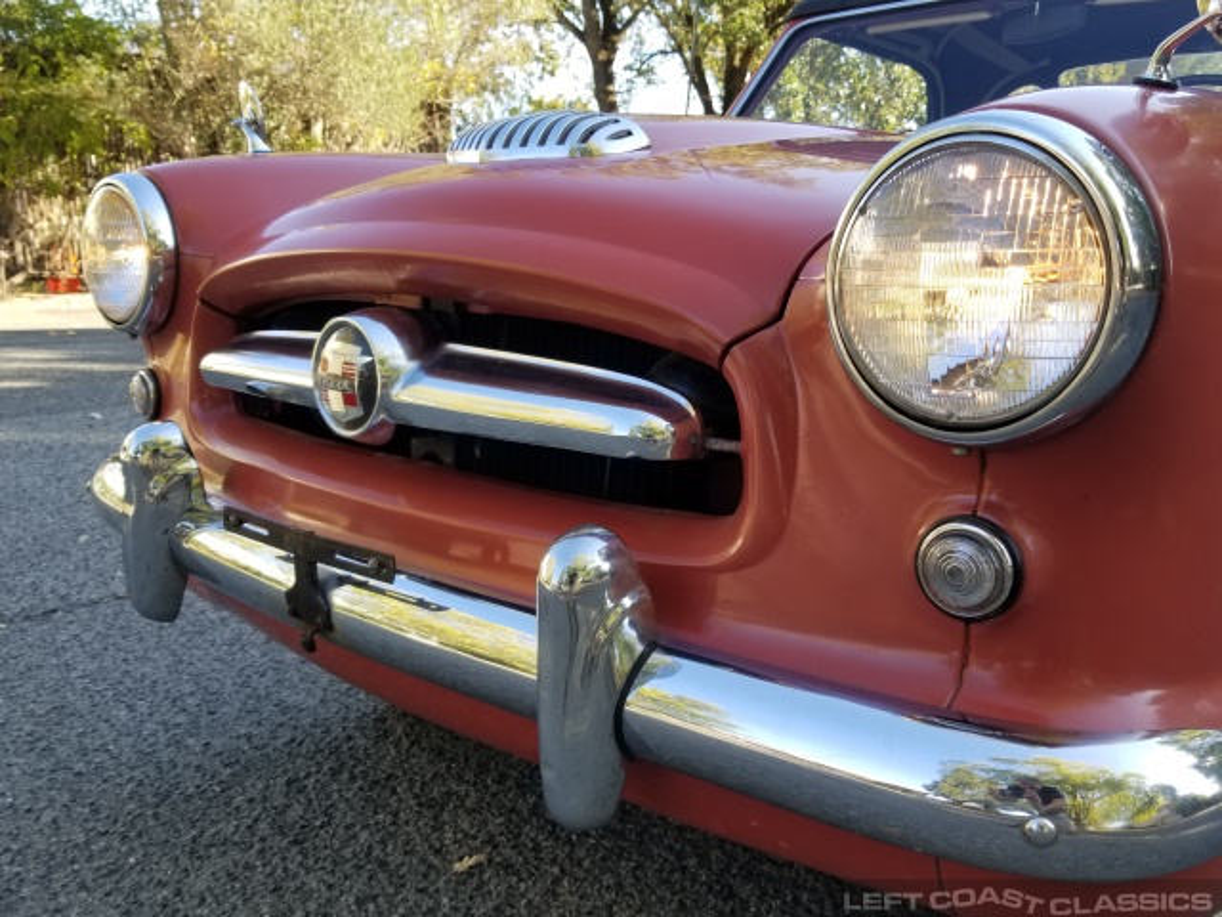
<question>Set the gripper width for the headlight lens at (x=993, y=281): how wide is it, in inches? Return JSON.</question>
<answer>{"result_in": 8.0}</answer>
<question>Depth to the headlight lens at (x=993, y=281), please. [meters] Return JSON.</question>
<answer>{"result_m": 1.098}</answer>
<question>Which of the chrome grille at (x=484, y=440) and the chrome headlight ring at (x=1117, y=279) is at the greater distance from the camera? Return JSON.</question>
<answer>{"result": "chrome grille"}</answer>
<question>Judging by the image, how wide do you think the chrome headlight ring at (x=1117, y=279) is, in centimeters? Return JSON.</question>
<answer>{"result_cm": 21.2}</answer>
